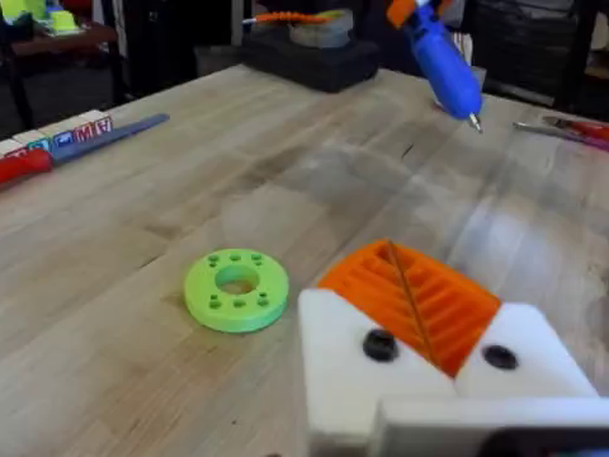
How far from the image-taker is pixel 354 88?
2.865ft

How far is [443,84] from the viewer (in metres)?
0.479

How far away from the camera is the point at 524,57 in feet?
5.355

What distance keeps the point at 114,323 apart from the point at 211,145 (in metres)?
0.332

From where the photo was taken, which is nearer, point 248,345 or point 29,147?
point 248,345

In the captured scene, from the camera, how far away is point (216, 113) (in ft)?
2.358

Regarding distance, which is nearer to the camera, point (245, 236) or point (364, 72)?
point (245, 236)

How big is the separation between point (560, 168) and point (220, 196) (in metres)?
0.475

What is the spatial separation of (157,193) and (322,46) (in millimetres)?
483

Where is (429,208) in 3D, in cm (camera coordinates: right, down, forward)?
(14.4, -2.3, 54.6)

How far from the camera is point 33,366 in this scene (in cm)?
32.0

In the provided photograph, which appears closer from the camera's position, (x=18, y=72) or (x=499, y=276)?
(x=499, y=276)

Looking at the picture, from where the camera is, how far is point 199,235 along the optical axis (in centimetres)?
46.4

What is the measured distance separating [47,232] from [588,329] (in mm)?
506

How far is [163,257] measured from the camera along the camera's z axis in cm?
43.1

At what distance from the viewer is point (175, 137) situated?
64.0 cm

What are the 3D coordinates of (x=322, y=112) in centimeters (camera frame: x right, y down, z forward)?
(2.9, -19.0, 76.1)
